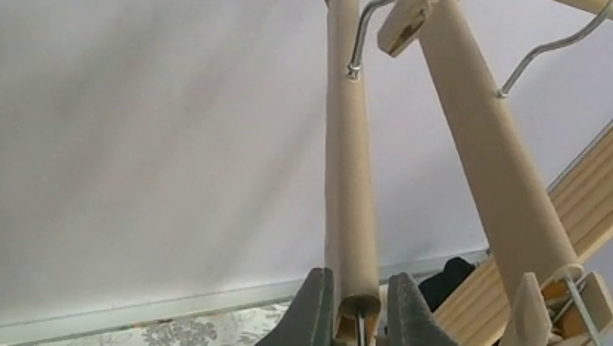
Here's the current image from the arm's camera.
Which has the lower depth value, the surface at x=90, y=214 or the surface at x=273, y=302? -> That's the surface at x=90, y=214.
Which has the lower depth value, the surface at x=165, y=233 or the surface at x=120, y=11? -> That's the surface at x=120, y=11.
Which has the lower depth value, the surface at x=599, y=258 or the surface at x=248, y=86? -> That's the surface at x=248, y=86.
